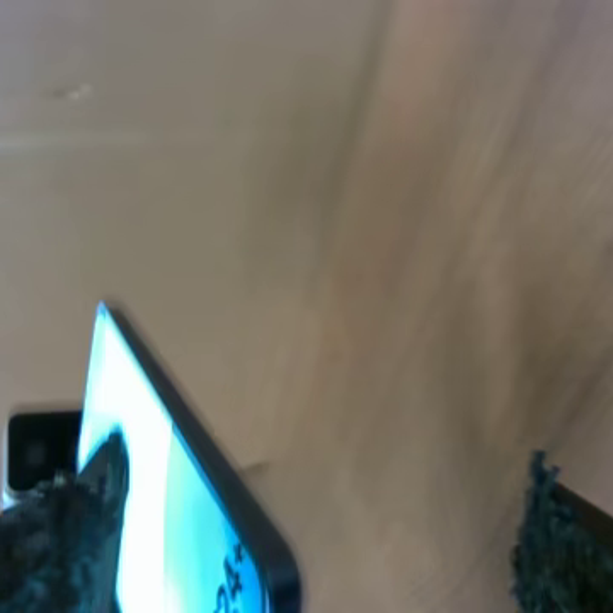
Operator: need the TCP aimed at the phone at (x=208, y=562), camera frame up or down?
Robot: Down
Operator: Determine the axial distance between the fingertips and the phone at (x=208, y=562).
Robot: Roughly 0.8 cm
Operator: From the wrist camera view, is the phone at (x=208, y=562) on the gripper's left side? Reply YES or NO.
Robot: YES
